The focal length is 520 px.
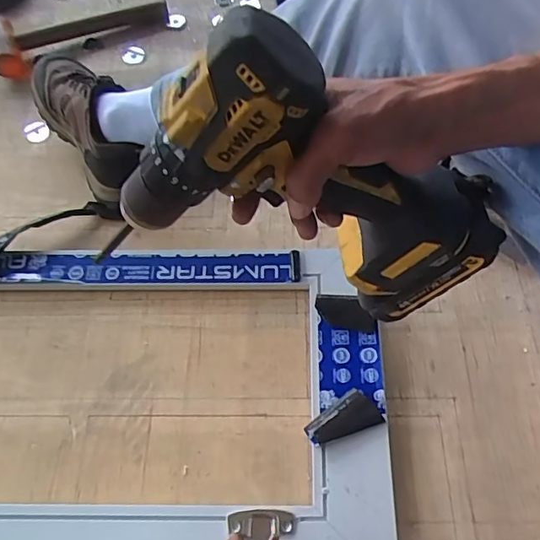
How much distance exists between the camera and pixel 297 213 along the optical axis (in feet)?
1.01

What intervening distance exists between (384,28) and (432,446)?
397 mm

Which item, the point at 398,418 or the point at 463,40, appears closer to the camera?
the point at 463,40

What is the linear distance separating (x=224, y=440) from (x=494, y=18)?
445 millimetres

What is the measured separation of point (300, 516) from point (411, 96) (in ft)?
1.28

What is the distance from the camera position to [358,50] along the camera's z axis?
1.318ft

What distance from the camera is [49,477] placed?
20.98 inches

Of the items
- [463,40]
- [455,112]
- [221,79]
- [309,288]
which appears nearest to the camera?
[221,79]

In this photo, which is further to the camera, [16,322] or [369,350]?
[16,322]

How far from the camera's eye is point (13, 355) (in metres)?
0.60

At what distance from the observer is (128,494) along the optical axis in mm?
520

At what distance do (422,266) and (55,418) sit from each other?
427 millimetres

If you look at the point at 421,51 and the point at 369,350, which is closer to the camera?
the point at 421,51

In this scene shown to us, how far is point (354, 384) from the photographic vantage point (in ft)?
1.78

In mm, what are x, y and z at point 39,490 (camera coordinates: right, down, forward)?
(-231, 221, 528)

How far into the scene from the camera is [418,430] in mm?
535

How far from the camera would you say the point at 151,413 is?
559 mm

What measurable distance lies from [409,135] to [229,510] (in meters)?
0.39

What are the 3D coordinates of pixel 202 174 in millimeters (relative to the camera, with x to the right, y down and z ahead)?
(-36, -52, 283)

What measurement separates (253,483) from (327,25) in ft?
1.41

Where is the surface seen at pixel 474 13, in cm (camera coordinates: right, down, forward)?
(14.0, -17.5, 34.9)

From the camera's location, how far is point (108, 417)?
559 millimetres

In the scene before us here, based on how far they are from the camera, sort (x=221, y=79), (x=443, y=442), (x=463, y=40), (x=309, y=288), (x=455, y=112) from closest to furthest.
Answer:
1. (x=221, y=79)
2. (x=455, y=112)
3. (x=463, y=40)
4. (x=443, y=442)
5. (x=309, y=288)
